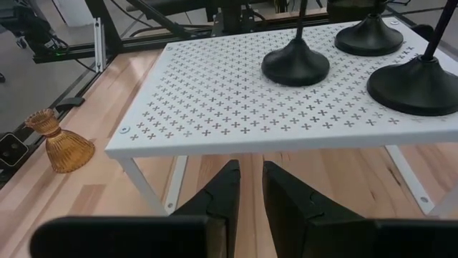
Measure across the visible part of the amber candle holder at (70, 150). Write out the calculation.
True size ≈ 10.0 cm
Edges: (44, 109), (80, 167)
Apparent size = √((80 - 44)² + (167 - 109)²) = 68 px
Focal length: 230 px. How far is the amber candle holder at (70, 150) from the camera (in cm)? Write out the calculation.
Distance from the camera = focal length × true size / apparent size = 230 × 10.0 / 68 = 33.8 cm
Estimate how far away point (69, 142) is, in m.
0.365
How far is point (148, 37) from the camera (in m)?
0.706
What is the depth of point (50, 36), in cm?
71.6
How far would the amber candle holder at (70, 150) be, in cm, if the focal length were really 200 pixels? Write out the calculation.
Distance from the camera = focal length × true size / apparent size = 200 × 10.0 / 68 = 29.4 cm
